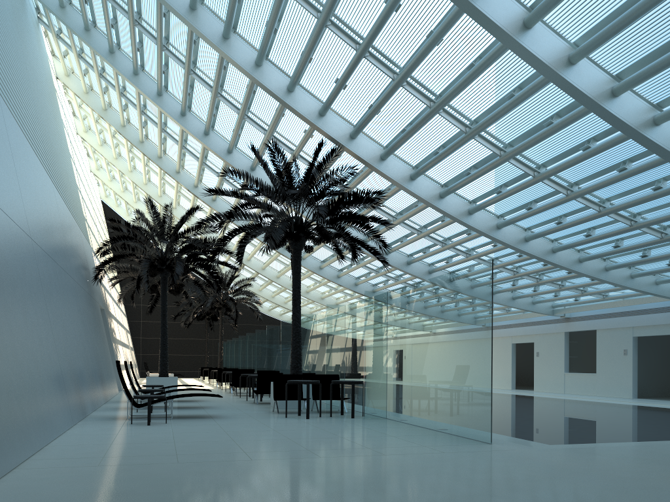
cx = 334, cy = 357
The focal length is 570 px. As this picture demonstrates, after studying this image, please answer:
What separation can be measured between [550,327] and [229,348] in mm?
19695

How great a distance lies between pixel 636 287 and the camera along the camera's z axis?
17354 millimetres

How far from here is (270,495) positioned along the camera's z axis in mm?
4815

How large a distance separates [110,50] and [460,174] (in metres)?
12.5

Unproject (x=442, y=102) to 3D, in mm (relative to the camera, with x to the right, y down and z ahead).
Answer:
(2214, -5233, 11736)

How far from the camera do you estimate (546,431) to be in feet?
33.4

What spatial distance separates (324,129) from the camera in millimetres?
14511

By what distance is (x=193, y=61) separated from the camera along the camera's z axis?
54.2 ft

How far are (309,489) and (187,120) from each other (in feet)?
58.2

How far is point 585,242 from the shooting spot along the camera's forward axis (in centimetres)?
1524

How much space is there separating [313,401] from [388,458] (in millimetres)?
6798

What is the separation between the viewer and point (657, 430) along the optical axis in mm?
10599

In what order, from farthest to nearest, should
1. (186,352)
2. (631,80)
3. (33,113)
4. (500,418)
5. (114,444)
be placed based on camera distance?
(186,352), (33,113), (500,418), (631,80), (114,444)

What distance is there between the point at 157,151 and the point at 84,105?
18.7ft

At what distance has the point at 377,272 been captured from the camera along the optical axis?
81.3ft

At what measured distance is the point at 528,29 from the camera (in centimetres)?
908

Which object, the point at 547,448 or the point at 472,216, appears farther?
the point at 472,216

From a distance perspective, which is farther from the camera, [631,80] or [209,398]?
[209,398]

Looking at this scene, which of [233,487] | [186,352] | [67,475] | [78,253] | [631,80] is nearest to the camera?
[233,487]

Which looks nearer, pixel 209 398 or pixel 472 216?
pixel 472 216

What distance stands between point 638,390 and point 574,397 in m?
2.81

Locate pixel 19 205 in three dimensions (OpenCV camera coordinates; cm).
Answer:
(-514, -247, 928)

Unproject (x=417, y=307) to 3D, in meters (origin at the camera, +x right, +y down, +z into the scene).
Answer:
(1.52, -0.91, 10.51)
